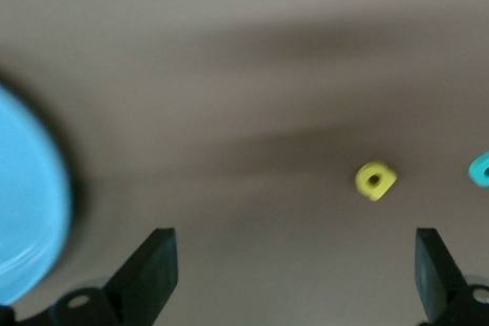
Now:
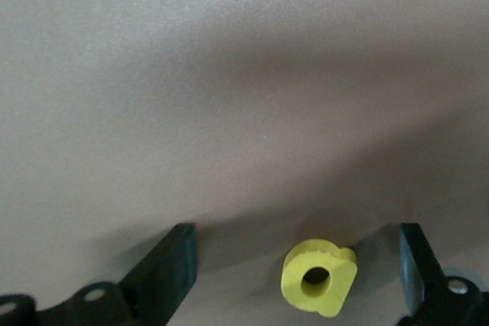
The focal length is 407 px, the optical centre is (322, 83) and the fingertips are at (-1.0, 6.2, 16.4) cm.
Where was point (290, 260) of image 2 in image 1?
[365, 168]
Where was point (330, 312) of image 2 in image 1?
[375, 198]
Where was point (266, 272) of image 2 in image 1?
[349, 172]
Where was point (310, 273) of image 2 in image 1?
[372, 177]
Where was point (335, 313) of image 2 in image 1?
[377, 199]
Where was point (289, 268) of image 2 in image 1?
[362, 174]
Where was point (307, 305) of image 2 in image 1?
[365, 192]
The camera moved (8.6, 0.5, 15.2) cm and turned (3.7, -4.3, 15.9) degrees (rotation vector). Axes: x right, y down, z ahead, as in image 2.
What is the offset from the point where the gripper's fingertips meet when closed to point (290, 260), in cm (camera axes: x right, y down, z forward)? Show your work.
Match in image 1: (365, 168)
Lens distortion: small
Corrected for the turn = (365, 168) rotated by (-3.7, 4.3, -15.9) degrees = (423, 177)
Parallax in x = 423 - 290 = 133 px
Pixels from centre = 423 - 322 = 101 px
Depth = (focal length * move right - pixels from centre * move ahead) / parallax = (407 * 8.6 - 101 * 15.2) / 133 = (3500.2 - 1535.2) / 133 = 1965 / 133 = 14.8 cm
Right of the camera = (x - centre x) * depth / focal length = (290 - 322) * 14.8 / 407 = -1.2 cm
Down from the camera = (y - centre y) * depth / focal length = (260 - 83) * 14.8 / 407 = 6.4 cm
Offset = (right, down, depth) - fingertips = (-1.2, 6.4, 14.8) - (-1.0, 6.2, 16.4) = (-0.2, 0.2, -1.6) cm
Would closing now pinch that exact spot? yes
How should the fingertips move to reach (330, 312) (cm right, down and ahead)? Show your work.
Match in image 1: (375, 198)
Lens distortion: small
Corrected for the turn = (375, 198) rotated by (-3.7, 4.3, -15.9) degrees = (442, 205)
Parallax in x = 442 - 330 = 112 px
Pixels from centre = 442 - 322 = 120 px
Depth = (focal length * move right - pixels from centre * move ahead) / parallax = (407 * 8.6 - 120 * 15.2) / 112 = (3500.2 - 1824) / 112 = 1676.2 / 112 = 15.0 cm
Right of the camera = (x - centre x) * depth / focal length = (330 - 322) * 15.0 / 407 = 0.3 cm
Down from the camera = (y - centre y) * depth / focal length = (312 - 83) * 15.0 / 407 = 8.4 cm
Offset = (right, down, depth) - fingertips = (0.3, 8.4, 15.0) - (-1.0, 6.2, 16.4) = (1.3, 2.2, -1.4) cm
Would closing now pinch that exact spot? no
